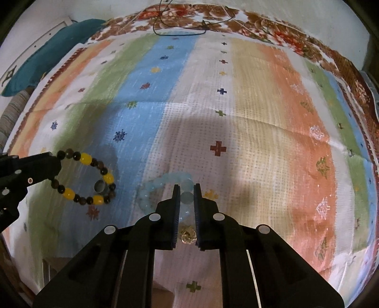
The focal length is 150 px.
Query: Compared with the point at (188, 235), is the point at (241, 111) closer to the camera? Reply YES or NO.
Result: NO
Query: Depth-wise, the point at (248, 52) or the point at (237, 131): which comes first?
Result: the point at (237, 131)
Query: Need depth of the small gold charm at pixel (188, 237) from the camera. Round it.
Result: 0.14 meters
Query: What's the depth to the point at (87, 230)? Round it.
Result: 0.14 meters
Query: What distance is the point at (199, 222) from the camera at? Round it.
Result: 0.08 meters
Query: For this image, determine the depth of the point at (215, 32). Round it.
Result: 0.39 meters
Query: distance the point at (215, 32) and the small gold charm at pixel (188, 237)
Round it.
Result: 0.60 meters
